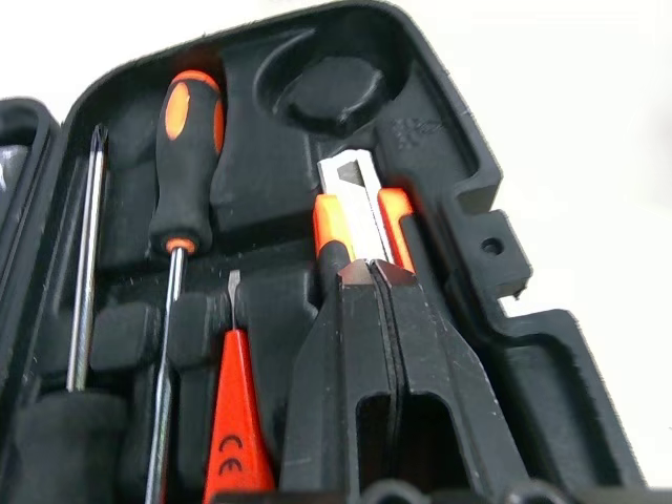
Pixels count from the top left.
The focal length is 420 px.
What's the z-distance of the small orange tester screwdriver seen at (234,420) from the camera? Round it.
Answer:
10 cm
What's the z-distance of the orange-and-black-handled screwdriver seen at (185,158) from the camera? Round it.
Answer:
14 cm
What's the z-distance of pixel (216,379) from the camera? Round it.
Answer:
11 cm
What's the z-distance of pixel (109,118) from the camera? Round it.
Answer:
17 cm
What's the z-distance of pixel (282,134) from the camera? Round it.
Answer:
14 cm
What's the z-distance of pixel (332,76) from the camera? Round it.
Answer:
16 cm
Ranking pixel (120,84) and pixel (163,238) by distance from the camera, which comes out farther?
Answer:
Pixel (120,84)
